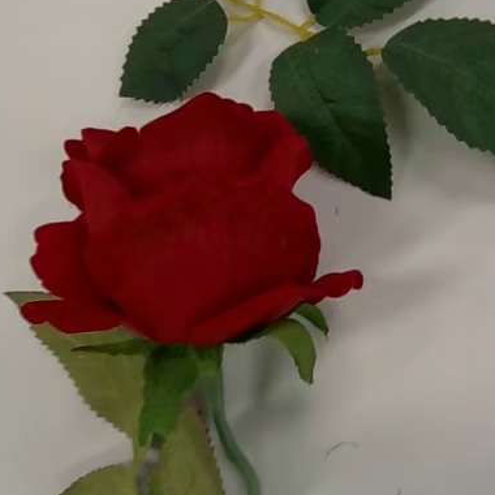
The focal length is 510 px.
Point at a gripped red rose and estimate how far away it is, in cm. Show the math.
Position in the image: (203, 220)
Edge pixels: (142, 129), (207, 346)
Size in pixels = √((207 − 142)² + (346 − 129)²) = 227 px
Real size ≈ 5.5 cm
Depth = focal length × real size / size in pixels = 510 × 5.5 / 227 = 12.4 cm
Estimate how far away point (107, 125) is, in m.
0.183
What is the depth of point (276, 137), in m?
0.129
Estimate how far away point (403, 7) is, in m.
0.157
